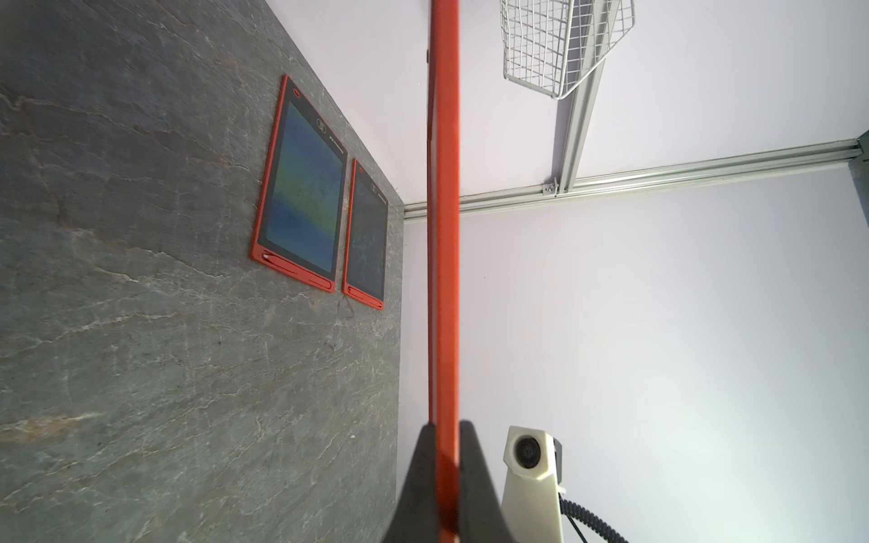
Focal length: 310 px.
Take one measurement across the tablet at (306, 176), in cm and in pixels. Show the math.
Physical span ≈ 22.4 cm
Opposite edges: (292, 276), (316, 110)
Apparent span = sqrt((316 - 292)^2 + (276 - 110)^2) = 168 px
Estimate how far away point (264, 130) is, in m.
0.333
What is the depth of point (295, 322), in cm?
35.7
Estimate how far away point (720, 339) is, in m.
0.605
